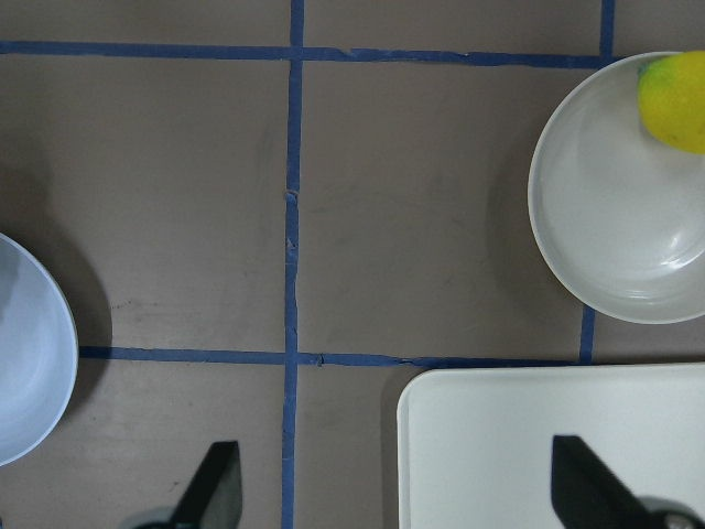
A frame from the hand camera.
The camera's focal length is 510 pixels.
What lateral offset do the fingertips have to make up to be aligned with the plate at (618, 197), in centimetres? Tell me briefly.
Maybe 19.4 cm to the right.
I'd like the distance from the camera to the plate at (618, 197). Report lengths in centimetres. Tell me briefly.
Somewhere near 40.0 cm.
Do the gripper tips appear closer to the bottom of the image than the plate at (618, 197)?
Yes.
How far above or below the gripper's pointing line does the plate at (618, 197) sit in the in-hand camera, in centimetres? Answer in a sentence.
Jog 8.8 cm up.
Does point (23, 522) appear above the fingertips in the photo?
No.
